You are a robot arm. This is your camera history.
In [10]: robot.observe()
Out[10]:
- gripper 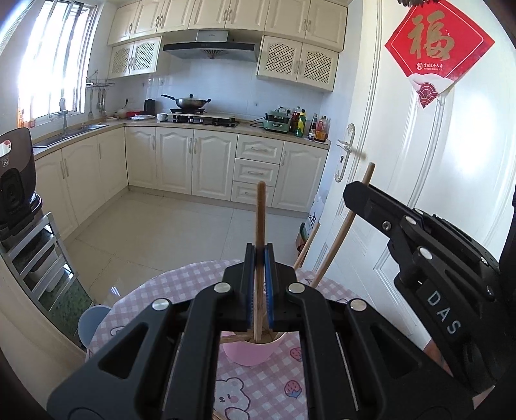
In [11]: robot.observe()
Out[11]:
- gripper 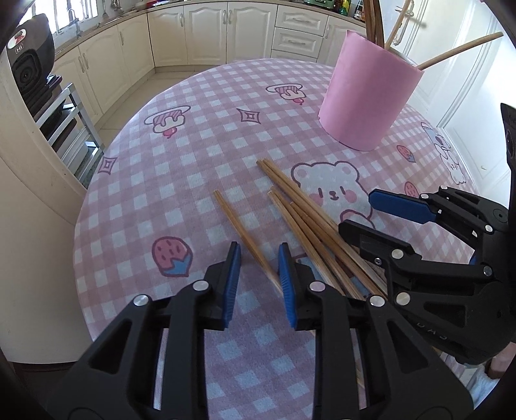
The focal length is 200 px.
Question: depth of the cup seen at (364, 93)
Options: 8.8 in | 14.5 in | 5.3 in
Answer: 5.3 in

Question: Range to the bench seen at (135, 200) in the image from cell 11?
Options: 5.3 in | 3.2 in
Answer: 5.3 in

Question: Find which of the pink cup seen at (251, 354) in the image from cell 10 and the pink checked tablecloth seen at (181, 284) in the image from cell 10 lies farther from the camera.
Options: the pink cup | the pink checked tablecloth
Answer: the pink checked tablecloth

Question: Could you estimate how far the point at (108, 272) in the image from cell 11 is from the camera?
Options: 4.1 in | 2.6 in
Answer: 4.1 in

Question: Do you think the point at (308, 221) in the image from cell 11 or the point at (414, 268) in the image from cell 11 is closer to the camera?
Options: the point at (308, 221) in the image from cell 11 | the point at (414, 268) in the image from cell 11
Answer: the point at (414, 268) in the image from cell 11

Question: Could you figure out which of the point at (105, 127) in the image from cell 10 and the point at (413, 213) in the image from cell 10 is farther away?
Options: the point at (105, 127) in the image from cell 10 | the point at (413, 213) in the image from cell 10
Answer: the point at (105, 127) in the image from cell 10

